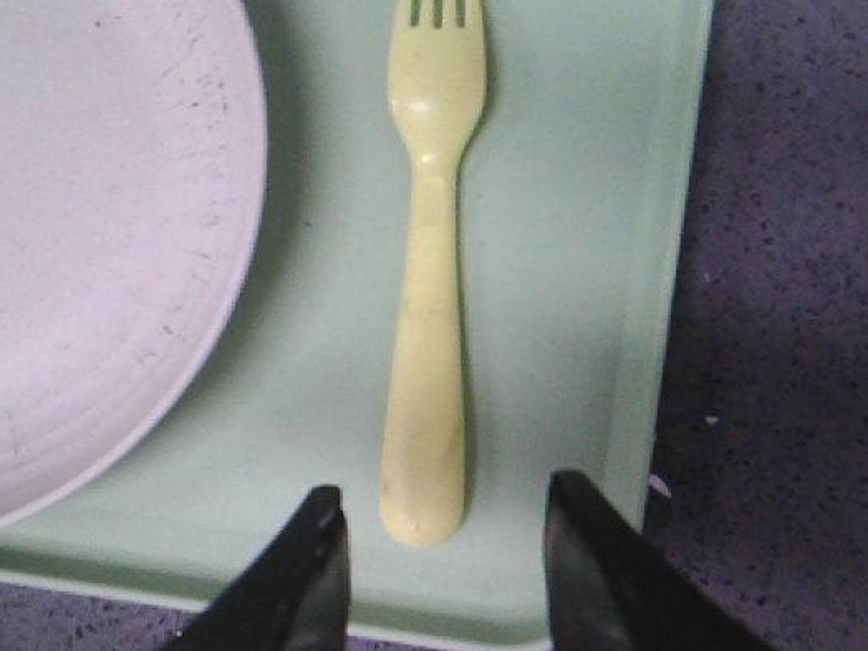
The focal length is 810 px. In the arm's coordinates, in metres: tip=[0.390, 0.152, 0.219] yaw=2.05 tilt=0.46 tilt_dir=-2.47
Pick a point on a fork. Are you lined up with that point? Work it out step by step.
Fork: at (438, 68)
Spot straight below the gripper: (497, 471)
Offset right in the image ≈ -0.013 m
Offset up in the image ≈ 0.108 m
Image right, in the arm's axes = (cos(yaw), sin(yaw)) = (cos(2.05), sin(2.05)) = (-0.461, 0.887)
Image up, in the arm's axes = (-sin(yaw), cos(yaw)) = (-0.887, -0.461)
Move = offset right * image right + offset up * image up = -0.013 * (-0.461, 0.887) + 0.108 * (-0.887, -0.461) = (-0.090, -0.061) m
Target = tip + move = (0.390, 0.152) + (-0.090, -0.061) = (0.300, 0.091) m
Length of the move = sqrt((-0.090)^2 + (-0.061)^2) = 0.109 m
Lined up (within 0.02 m)? 0.109 >= 0.02, so no
